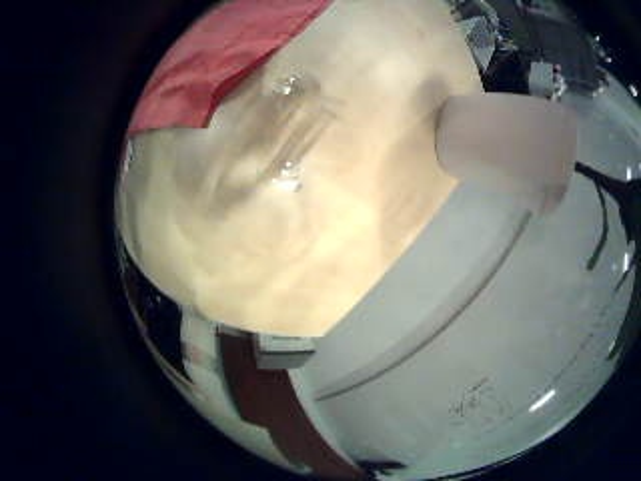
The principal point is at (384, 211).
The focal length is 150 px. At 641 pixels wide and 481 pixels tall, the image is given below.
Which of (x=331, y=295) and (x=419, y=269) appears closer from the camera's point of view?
(x=331, y=295)

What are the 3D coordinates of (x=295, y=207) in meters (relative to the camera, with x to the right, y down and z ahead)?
(-0.111, -0.006, 0.170)

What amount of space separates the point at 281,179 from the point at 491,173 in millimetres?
271

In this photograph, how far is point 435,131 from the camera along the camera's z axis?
0.764 feet

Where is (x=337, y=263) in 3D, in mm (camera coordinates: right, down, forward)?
(-82, 90, 248)

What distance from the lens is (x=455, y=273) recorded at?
0.64m

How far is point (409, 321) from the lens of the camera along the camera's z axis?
2.120ft

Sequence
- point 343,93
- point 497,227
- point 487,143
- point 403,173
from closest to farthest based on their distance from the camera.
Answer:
1. point 343,93
2. point 487,143
3. point 403,173
4. point 497,227

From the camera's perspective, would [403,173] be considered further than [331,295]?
No

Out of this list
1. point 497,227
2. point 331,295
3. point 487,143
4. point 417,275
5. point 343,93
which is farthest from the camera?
point 417,275

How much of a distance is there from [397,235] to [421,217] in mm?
66

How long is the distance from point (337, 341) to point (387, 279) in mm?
603

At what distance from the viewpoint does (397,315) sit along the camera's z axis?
27.20 inches

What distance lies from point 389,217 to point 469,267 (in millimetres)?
576

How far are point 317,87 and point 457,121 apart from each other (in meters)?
0.20

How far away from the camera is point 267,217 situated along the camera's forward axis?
6.09 inches

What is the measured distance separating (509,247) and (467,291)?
0.28 meters

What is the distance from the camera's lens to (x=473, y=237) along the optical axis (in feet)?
2.16

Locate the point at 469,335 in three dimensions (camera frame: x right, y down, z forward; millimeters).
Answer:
(364, 529, 466)

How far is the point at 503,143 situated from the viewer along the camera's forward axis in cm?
14.5

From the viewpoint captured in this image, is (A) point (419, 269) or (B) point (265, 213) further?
(A) point (419, 269)

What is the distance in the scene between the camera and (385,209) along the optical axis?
0.25 m

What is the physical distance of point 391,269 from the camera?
835 mm
